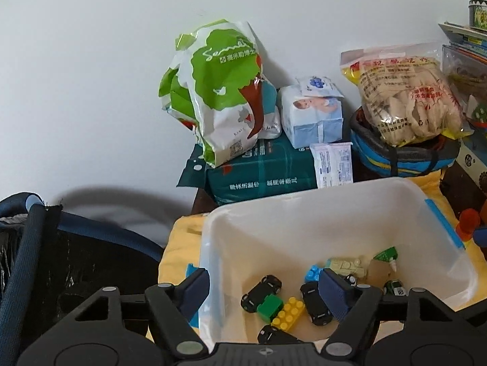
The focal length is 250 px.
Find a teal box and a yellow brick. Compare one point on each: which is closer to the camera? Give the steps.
Teal box: at (264, 179), depth ≈ 49.2 cm
Yellow brick: at (288, 313), depth ≈ 31.8 cm
Depths: 31.8 < 49.2
Closer: yellow brick
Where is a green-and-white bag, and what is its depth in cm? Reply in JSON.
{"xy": [223, 90], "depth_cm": 41.1}
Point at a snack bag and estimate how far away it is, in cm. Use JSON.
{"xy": [406, 97], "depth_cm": 40.1}
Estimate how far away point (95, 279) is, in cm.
61.0
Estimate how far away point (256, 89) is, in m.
0.42
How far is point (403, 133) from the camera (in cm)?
41.8
